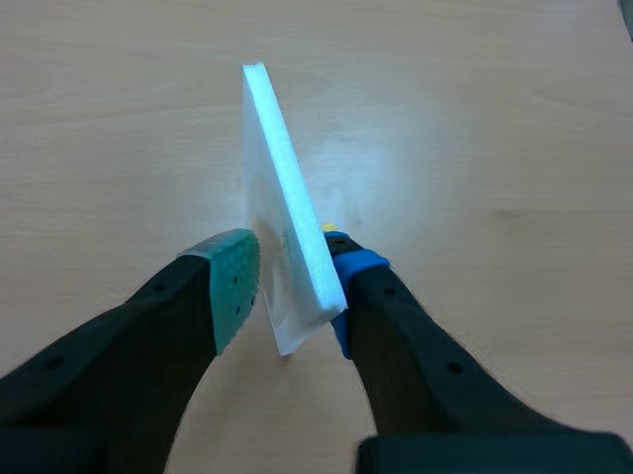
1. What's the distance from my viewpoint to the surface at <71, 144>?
19.4 centimeters.
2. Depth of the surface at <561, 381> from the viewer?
18.9 centimeters.
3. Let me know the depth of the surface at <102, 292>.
17.4 centimeters.
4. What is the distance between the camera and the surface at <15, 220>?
17.9 centimeters.
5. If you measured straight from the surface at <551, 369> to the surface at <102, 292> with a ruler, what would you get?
21.8 centimeters.
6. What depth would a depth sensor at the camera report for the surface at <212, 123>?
20.8 centimeters.
